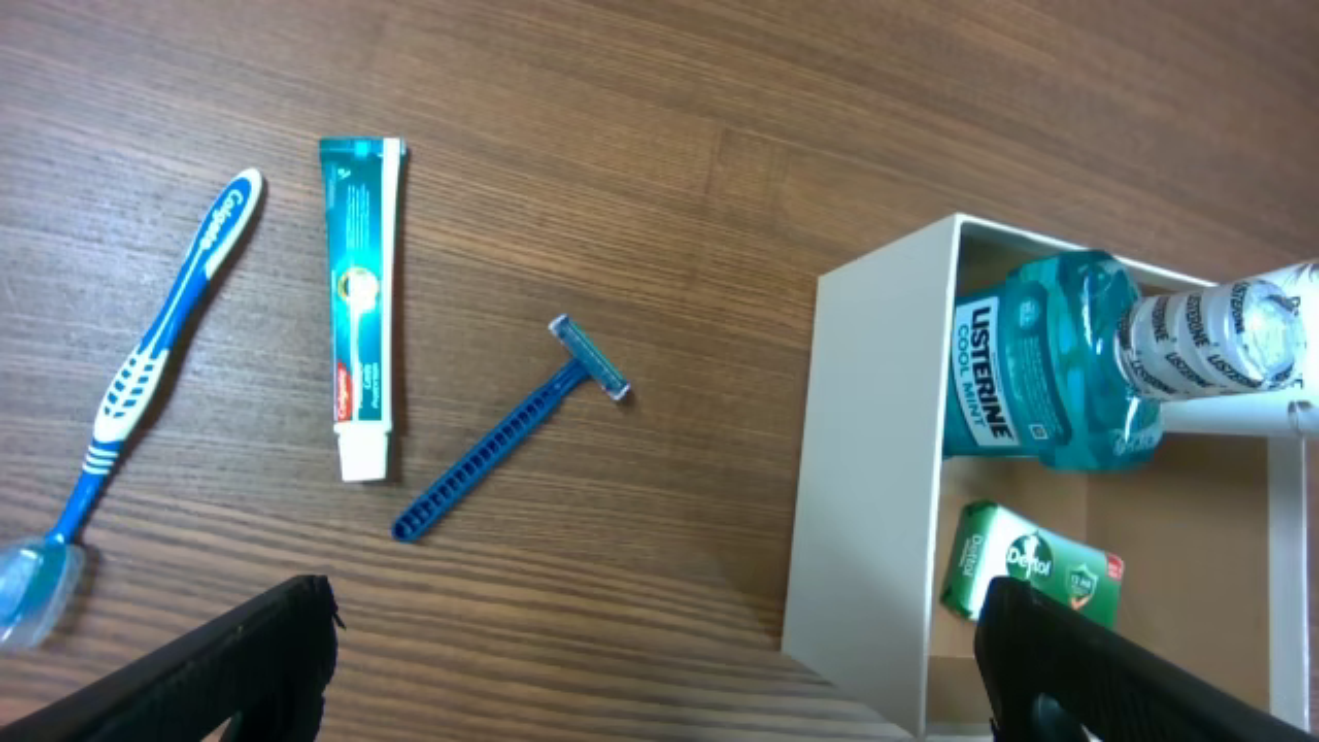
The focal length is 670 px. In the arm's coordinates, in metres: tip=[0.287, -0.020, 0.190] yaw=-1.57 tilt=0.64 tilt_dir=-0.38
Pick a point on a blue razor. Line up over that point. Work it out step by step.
Blue razor: at (588, 367)
Where the gripper would land: (529, 510)
Error right in the image ≈ 0.021 m
Error up in the image ≈ 0.061 m
Image right, in the arm's axes = (cos(yaw), sin(yaw)) = (cos(-1.57), sin(-1.57)) = (0.001, -1.000)
Image up, in the arm's axes = (-sin(yaw), cos(yaw)) = (1.000, 0.001)
Move = error right · image right + error up · image up = 0.021 · (0.001, -1.000) + 0.061 · (1.000, 0.001) = (0.061, -0.021) m
Target = tip + move = (0.287, -0.020) + (0.061, -0.021) = (0.348, -0.041) m
Distance to move = √(0.061² + (-0.021)²) = 0.065 m
Lined up already (within 0.02 m)? 0.065 ≥ 0.02, so no
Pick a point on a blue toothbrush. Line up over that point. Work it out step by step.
Blue toothbrush: at (38, 559)
Where the gripper would land: (529, 510)
Error right in the image ≈ -0.166 m
Error up in the image ≈ -0.015 m
Image right, in the arm's axes = (cos(yaw), sin(yaw)) = (cos(-1.57), sin(-1.57)) = (0.001, -1.000)
Image up, in the arm's axes = (-sin(yaw), cos(yaw)) = (1.000, 0.001)
Move = error right · image right + error up · image up = -0.166 · (0.001, -1.000) + (-0.015) · (1.000, 0.001) = (-0.015, 0.166) m
Target = tip + move = (0.287, -0.020) + (-0.015, 0.166) = (0.272, 0.146) m
Distance to move = √((-0.015)² + 0.166²) = 0.167 m
Lined up already (within 0.02 m)? 0.167 ≥ 0.02, so no
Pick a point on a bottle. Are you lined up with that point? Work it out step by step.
Bottle: at (1078, 351)
Where the gripper would land: (529, 510)
Error right in the image ≈ 0.163 m
Error up in the image ≈ 0.058 m
Image right, in the arm's axes = (cos(yaw), sin(yaw)) = (cos(-1.57), sin(-1.57)) = (0.001, -1.000)
Image up, in the arm's axes = (-sin(yaw), cos(yaw)) = (1.000, 0.001)
Move = error right · image right + error up · image up = 0.163 · (0.001, -1.000) + 0.058 · (1.000, 0.001) = (0.058, -0.163) m
Target = tip + move = (0.287, -0.020) + (0.058, -0.163) = (0.345, -0.183) m
Distance to move = √(0.058² + (-0.163)²) = 0.173 m
Lined up (within 0.02 m)? 0.173 ≥ 0.02, so no
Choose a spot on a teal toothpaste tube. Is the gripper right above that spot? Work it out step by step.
Teal toothpaste tube: at (359, 157)
Where the gripper would land: (529, 510)
Error right in the image ≈ -0.077 m
Error up in the image ≈ 0.145 m
Image right, in the arm's axes = (cos(yaw), sin(yaw)) = (cos(-1.57), sin(-1.57)) = (0.001, -1.000)
Image up, in the arm's axes = (-sin(yaw), cos(yaw)) = (1.000, 0.001)
Move = error right · image right + error up · image up = -0.077 · (0.001, -1.000) + 0.145 · (1.000, 0.001) = (0.145, 0.077) m
Target = tip + move = (0.287, -0.020) + (0.145, 0.077) = (0.432, 0.057) m
Distance to move = √(0.145² + 0.077²) = 0.164 m
Lined up (within 0.02 m)? 0.164 ≥ 0.02, so no
